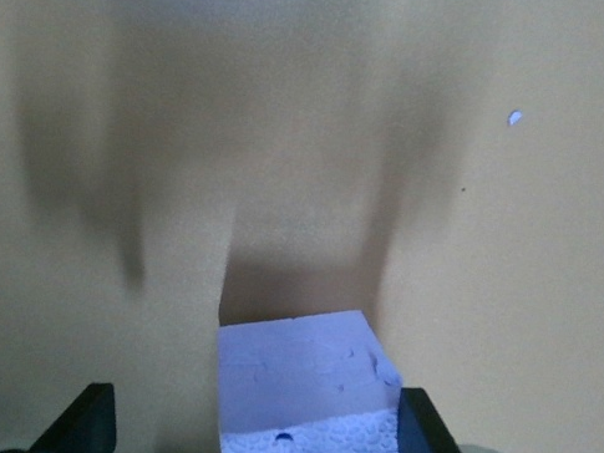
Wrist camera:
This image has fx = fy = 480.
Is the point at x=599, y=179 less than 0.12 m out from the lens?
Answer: Nope.
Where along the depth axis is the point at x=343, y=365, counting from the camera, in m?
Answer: Maybe 0.163 m.
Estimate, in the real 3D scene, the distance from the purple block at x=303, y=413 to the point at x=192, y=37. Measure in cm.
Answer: Estimated: 12.5 cm.
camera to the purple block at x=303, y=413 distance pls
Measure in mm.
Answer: The camera is 143 mm from the purple block at x=303, y=413.
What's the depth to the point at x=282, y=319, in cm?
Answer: About 19.3 cm.
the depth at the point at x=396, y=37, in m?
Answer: 0.163 m from the camera.
